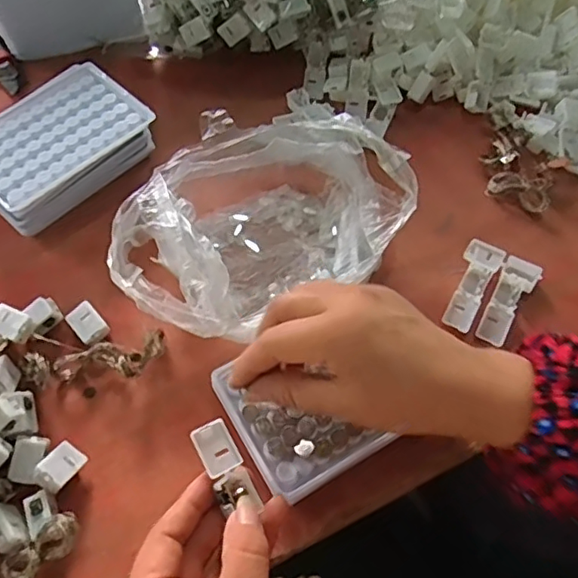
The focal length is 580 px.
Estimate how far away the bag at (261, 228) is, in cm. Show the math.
Endpoints: (123, 293), (401, 150)
Actual size ≈ 22.7 cm
Size in pixels = √((401 − 123)² + (293 − 150)²) = 313 px
Distance from the camera = focal length × actual size ÷ size in pixels = 580 × 22.7 ÷ 313 = 42.1 cm
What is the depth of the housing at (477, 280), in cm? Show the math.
Endpoints: (490, 245), (448, 327)
Actual size ≈ 6.8 cm
Size in pixels = √((490 − 448)² + (327 − 245)²) = 92 px
Distance from the camera = focal length × actual size ÷ size in pixels = 580 × 6.8 ÷ 92 = 42.9 cm
